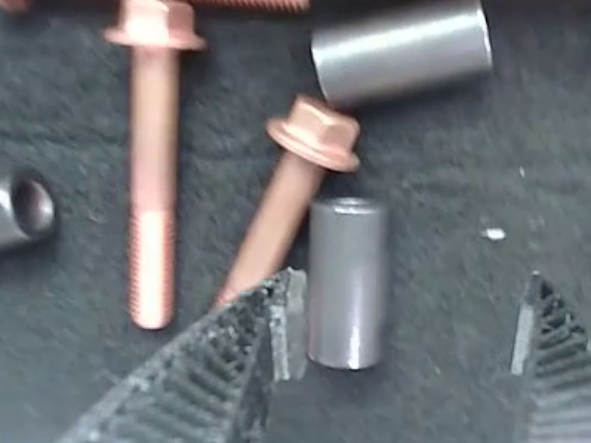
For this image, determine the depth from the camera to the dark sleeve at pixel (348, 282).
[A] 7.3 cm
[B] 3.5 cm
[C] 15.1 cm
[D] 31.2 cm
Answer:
C
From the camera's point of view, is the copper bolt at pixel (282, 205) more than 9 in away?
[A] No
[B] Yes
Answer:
A
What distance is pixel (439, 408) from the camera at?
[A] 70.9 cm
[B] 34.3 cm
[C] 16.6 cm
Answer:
C
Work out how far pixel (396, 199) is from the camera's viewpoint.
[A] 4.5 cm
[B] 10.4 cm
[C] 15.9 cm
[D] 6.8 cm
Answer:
C
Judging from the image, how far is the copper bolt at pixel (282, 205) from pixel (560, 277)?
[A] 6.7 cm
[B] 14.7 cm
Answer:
A
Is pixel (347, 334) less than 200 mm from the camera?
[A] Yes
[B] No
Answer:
A
